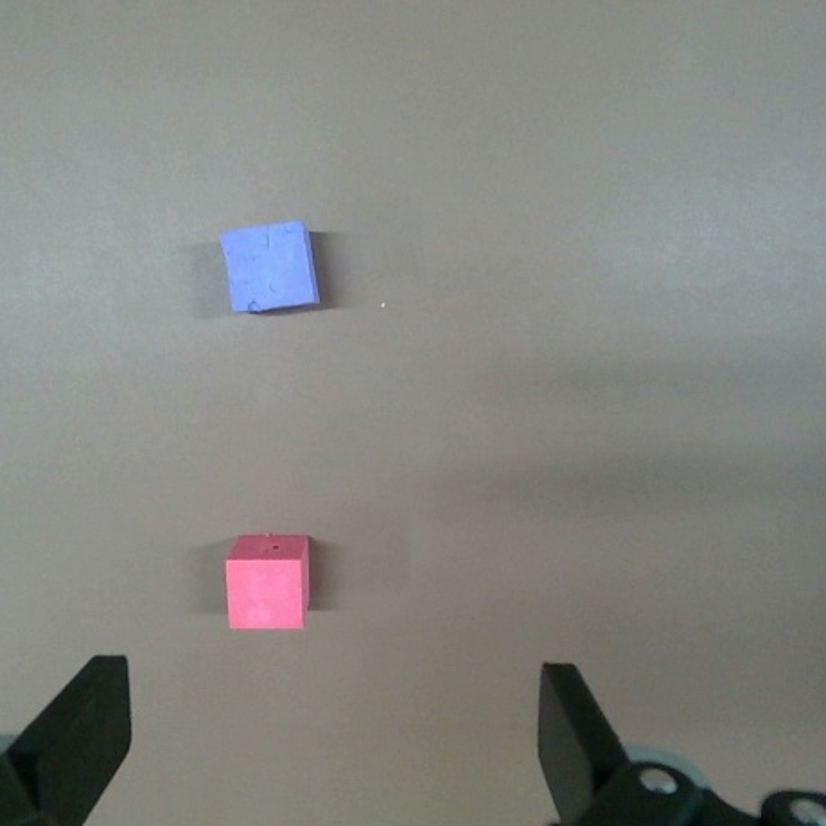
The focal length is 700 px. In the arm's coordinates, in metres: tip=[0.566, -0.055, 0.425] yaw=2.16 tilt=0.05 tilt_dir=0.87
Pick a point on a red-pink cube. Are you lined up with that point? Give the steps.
Red-pink cube: pixel (268, 566)
Where the gripper would land: (359, 443)
Gap right in the picture: about -0.074 m
Gap up in the picture: about -0.090 m
Picture right, in the arm's axes = (cos(yaw), sin(yaw)) = (cos(2.16), sin(2.16)) = (-0.556, 0.831)
Picture up, in the arm's axes = (-sin(yaw), cos(yaw)) = (-0.831, -0.556)
Move = gap right * picture right + gap up * picture up = -0.074 * (-0.556, 0.831) + (-0.090) * (-0.831, -0.556) = (0.116, -0.011) m
Target = tip + move = (0.566, -0.055) + (0.116, -0.011) = (0.682, -0.066) m
Distance to move = sqrt(0.116^2 + (-0.011)^2) = 0.117 m
Lined up (within 0.02 m)? 0.117 >= 0.02, so no
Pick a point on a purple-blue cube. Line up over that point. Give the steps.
Purple-blue cube: pixel (268, 255)
Where the gripper would land: (359, 443)
Gap right in the picture: about -0.061 m
Gap up in the picture: about 0.148 m
Picture right, in the arm's axes = (cos(yaw), sin(yaw)) = (cos(2.16), sin(2.16)) = (-0.556, 0.831)
Picture up, in the arm's axes = (-sin(yaw), cos(yaw)) = (-0.831, -0.556)
Move = gap right * picture right + gap up * picture up = -0.061 * (-0.556, 0.831) + 0.148 * (-0.831, -0.556) = (-0.089, -0.133) m
Target = tip + move = (0.566, -0.055) + (-0.089, -0.133) = (0.477, -0.188) m
Distance to move = sqrt((-0.089)^2 + (-0.133)^2) = 0.160 m
Lined up before the move (within 0.02 m)? 0.160 >= 0.02, so no
